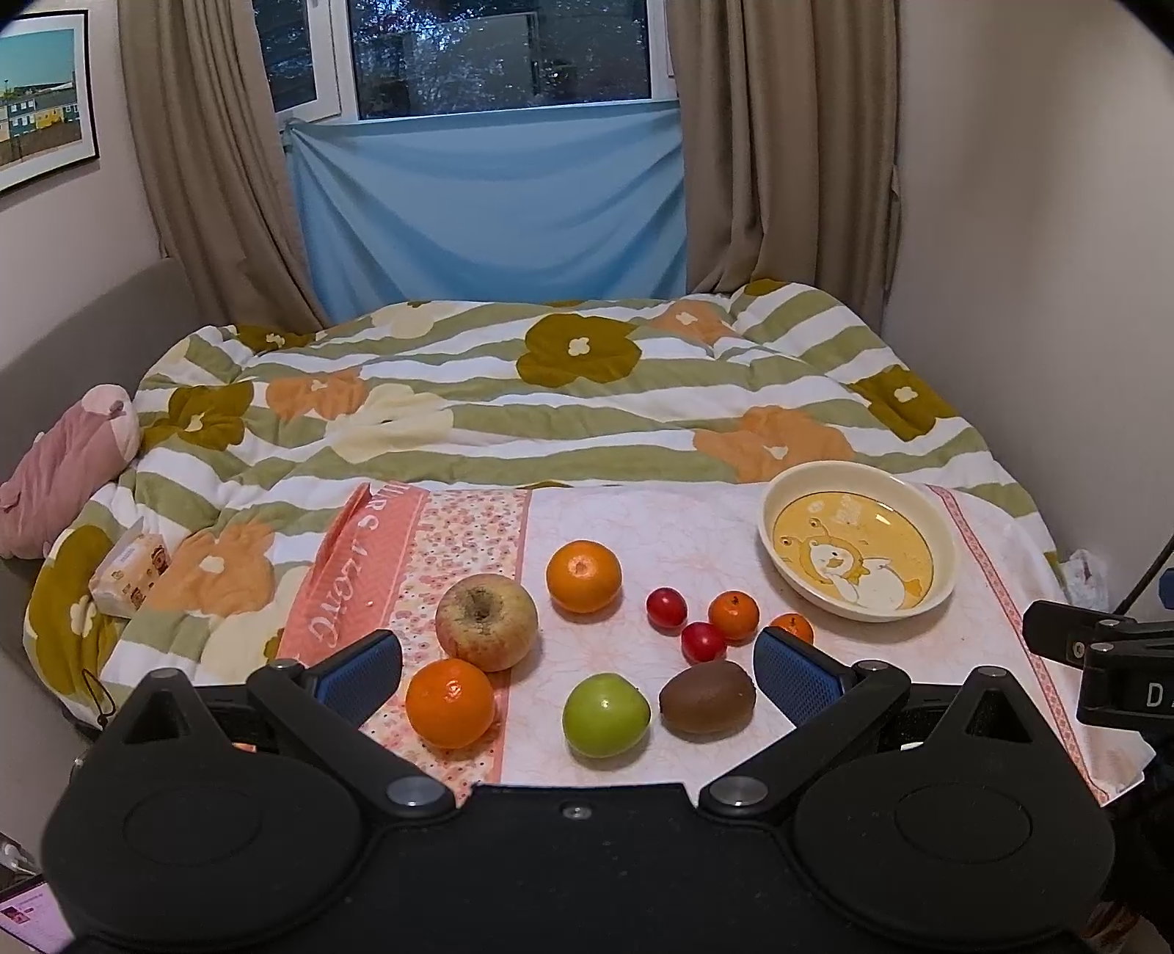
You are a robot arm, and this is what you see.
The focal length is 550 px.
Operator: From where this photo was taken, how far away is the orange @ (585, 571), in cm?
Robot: 41.9 cm
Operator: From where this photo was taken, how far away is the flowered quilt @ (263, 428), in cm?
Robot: 97.9 cm
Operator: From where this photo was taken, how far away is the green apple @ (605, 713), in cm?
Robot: 32.2 cm
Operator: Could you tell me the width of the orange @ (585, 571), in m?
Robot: 0.058 m
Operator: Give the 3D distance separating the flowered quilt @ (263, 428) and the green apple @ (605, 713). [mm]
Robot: 975 mm
